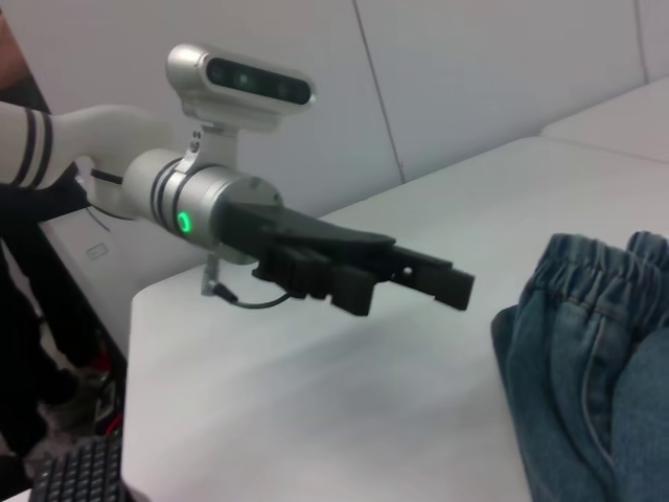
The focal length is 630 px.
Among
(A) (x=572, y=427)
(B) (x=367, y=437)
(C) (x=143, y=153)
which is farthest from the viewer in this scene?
(C) (x=143, y=153)

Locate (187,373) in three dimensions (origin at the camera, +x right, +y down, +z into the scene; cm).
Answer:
(-14.0, 11.1, 58.3)

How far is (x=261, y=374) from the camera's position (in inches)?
21.33

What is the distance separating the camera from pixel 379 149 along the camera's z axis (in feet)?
2.896

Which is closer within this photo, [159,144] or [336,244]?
[336,244]

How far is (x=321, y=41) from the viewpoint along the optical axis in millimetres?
814

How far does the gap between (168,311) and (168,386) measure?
0.562ft

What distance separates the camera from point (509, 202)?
711mm

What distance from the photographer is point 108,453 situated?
0.505 meters

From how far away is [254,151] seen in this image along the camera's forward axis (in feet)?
2.769

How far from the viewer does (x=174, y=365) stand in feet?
1.987

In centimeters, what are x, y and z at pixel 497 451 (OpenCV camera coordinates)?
(9.3, 11.9, 38.1)

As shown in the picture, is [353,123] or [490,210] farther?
[353,123]

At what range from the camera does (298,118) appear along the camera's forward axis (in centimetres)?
84.3

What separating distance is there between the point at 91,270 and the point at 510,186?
0.612 m

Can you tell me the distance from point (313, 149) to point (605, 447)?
1.960 feet

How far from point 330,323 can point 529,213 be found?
0.812 ft

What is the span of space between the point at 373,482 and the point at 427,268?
5.32 inches

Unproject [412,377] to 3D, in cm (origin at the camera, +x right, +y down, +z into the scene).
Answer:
(5.4, 9.3, 47.4)

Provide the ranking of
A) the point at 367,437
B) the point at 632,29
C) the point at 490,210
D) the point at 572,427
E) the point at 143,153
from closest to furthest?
the point at 572,427
the point at 367,437
the point at 143,153
the point at 490,210
the point at 632,29

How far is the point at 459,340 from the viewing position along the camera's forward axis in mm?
497

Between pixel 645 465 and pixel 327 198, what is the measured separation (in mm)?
621

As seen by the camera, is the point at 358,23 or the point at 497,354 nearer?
the point at 497,354
